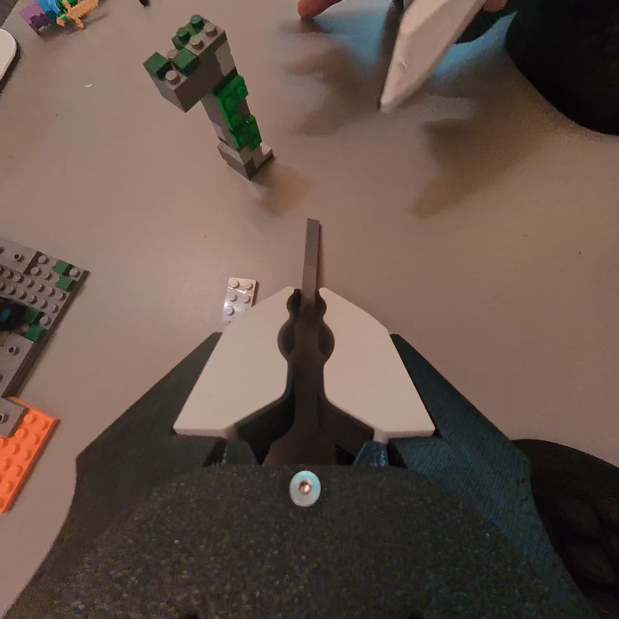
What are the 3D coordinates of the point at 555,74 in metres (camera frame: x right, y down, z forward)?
(0.154, -0.146, 0.162)

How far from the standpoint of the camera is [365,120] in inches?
6.96

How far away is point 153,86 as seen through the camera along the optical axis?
0.195m

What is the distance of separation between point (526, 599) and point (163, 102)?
0.284 metres

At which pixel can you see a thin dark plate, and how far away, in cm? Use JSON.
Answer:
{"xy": [311, 256], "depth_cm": 15.3}

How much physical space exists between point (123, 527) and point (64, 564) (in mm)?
10

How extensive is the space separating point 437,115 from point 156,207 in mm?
196

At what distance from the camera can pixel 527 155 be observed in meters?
0.162

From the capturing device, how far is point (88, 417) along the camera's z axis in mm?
143

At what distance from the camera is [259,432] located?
68 mm

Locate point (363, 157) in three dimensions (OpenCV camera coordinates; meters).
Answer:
(0.035, -0.099, 0.170)

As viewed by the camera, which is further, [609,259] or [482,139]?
[482,139]

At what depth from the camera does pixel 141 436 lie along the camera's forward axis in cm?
6.0

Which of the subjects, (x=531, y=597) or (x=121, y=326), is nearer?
(x=531, y=597)

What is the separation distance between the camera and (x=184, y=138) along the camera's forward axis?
0.600 ft

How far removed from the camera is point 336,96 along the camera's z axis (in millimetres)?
183

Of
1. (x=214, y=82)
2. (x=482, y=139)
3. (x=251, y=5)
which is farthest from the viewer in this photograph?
(x=251, y=5)

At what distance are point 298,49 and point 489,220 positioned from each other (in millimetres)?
187
